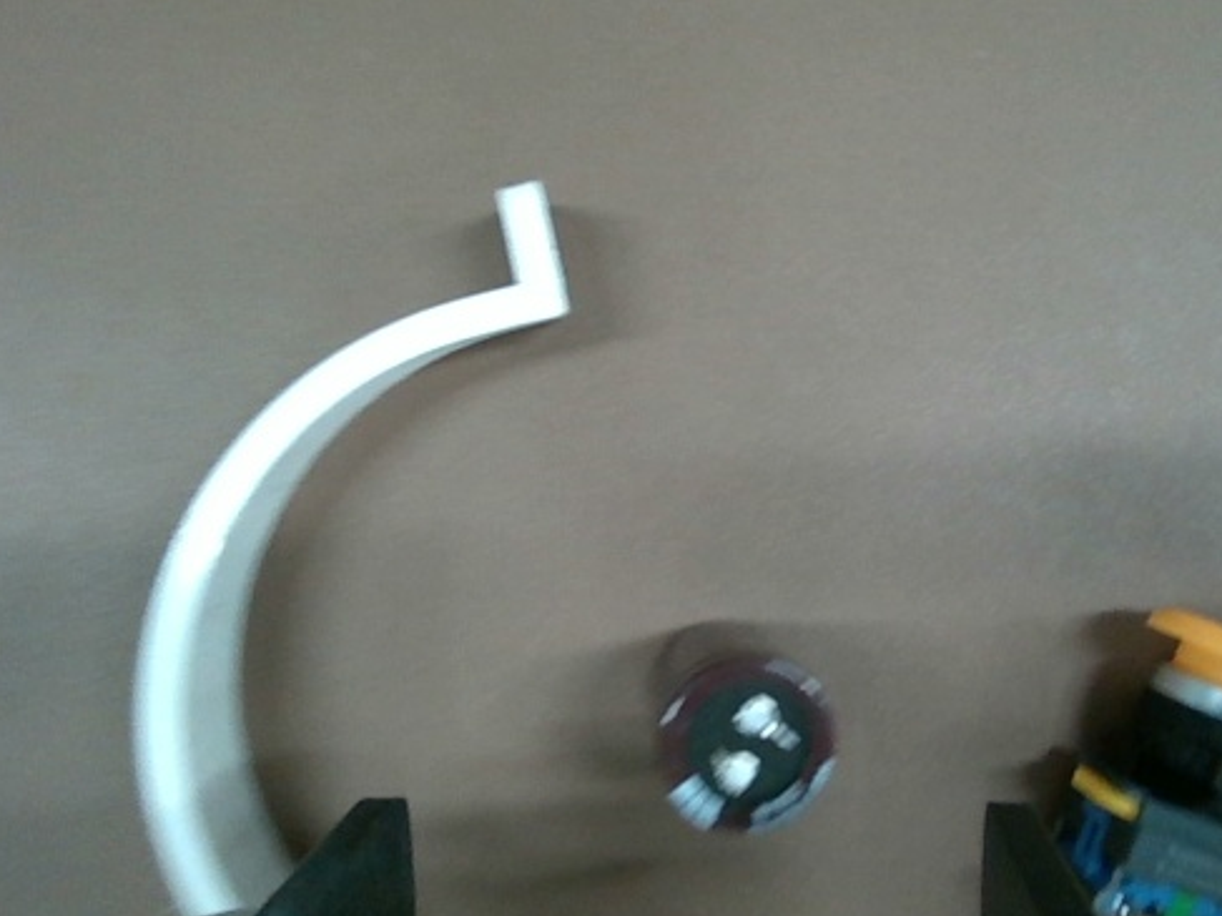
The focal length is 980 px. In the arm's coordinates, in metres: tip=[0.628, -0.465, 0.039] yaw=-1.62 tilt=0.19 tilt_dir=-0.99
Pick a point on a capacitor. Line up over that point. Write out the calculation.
Capacitor: pixel (746, 746)
Spot straight below the gripper: (681, 795)
Offset right in the picture ≈ 0.008 m
Offset up in the picture ≈ 0.019 m
Picture right, in the arm's axes = (cos(yaw), sin(yaw)) = (cos(-1.62), sin(-1.62)) = (-0.049, -0.999)
Picture up, in the arm's axes = (-sin(yaw), cos(yaw)) = (0.999, -0.049)
Move = offset right · picture right + offset up · picture up = 0.008 · (-0.049, -0.999) + 0.019 · (0.999, -0.049) = (0.019, -0.009) m
Goal = tip + move = (0.628, -0.465) + (0.019, -0.009) = (0.647, -0.474) m
Length of the move = √(0.019² + (-0.009)²) = 0.021 m
Already lined up (within 0.02 m)? 0.021 ≥ 0.02, so no
